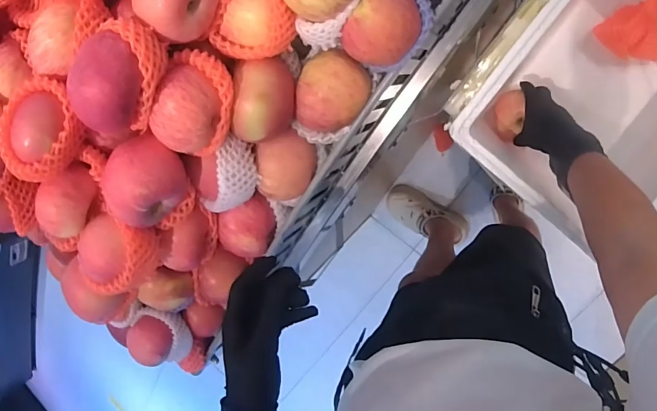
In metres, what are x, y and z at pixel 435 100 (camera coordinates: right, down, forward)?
(0.166, -0.166, 0.670)

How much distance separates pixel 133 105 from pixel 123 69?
0.037 m

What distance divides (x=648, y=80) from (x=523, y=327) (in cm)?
53.1

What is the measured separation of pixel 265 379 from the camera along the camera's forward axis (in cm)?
41.4

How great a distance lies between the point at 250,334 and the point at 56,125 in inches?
10.79

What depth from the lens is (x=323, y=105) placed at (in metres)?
0.421

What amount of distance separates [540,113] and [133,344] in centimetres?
67.9

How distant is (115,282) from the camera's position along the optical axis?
17.22 inches

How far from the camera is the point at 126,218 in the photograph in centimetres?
40.3

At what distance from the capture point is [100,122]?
0.333 m

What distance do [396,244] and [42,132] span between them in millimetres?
1255

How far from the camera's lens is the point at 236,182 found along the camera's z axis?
0.458 metres

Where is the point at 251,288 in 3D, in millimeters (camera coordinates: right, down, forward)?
(-79, 83, 435)

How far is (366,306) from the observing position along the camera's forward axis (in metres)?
1.550

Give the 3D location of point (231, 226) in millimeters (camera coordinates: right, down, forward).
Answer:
(-116, 25, 520)

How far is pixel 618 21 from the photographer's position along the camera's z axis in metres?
0.547

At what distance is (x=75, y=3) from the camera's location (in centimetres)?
34.3
